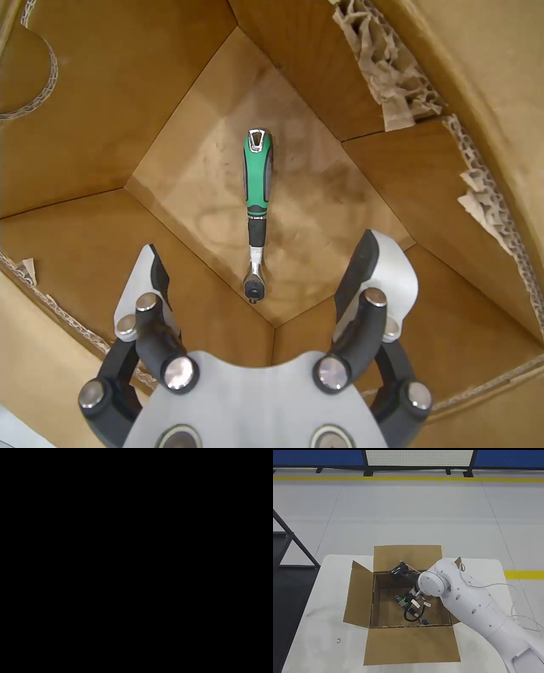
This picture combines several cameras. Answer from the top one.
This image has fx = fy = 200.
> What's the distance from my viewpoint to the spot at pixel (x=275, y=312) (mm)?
291 mm
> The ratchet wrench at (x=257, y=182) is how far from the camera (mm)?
207 mm
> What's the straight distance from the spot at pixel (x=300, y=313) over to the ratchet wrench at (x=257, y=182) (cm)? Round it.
19 cm
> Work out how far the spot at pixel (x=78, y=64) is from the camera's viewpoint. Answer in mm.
104 mm
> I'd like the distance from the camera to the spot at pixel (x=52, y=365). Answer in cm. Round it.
13 cm
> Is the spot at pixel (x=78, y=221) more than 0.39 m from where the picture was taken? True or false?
false
